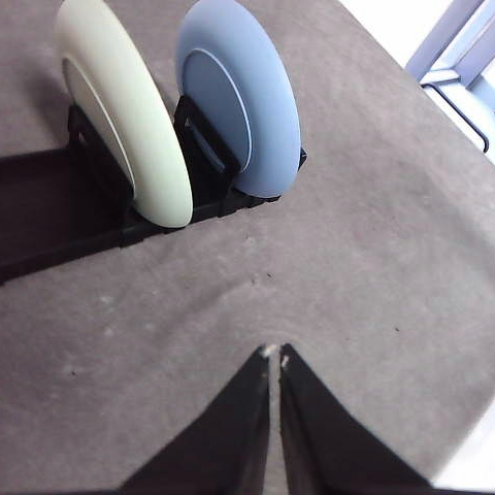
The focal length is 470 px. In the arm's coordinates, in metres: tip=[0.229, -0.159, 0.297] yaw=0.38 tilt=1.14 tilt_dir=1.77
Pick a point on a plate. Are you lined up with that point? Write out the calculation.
Plate: at (109, 83)
Where the gripper would land if it went straight down: below the picture
Gap right in the picture ≈ -0.087 m
Gap up in the picture ≈ 0.231 m
Picture right, in the arm's axes = (cos(yaw), sin(yaw)) = (cos(0.38), sin(0.38)) = (0.929, 0.371)
Picture up, in the arm's axes = (-sin(yaw), cos(yaw)) = (-0.371, 0.929)
Move = gap right × picture right + gap up × picture up = -0.087 × (0.929, 0.371) + 0.231 × (-0.371, 0.929) = (-0.167, 0.182) m
Target = tip + move = (0.229, -0.159) + (-0.167, 0.182) = (0.062, 0.023) m
Length of the move = √((-0.167)² + 0.182²) = 0.247 m
Lined up (within 0.02 m)? 0.247 ≥ 0.02, so no
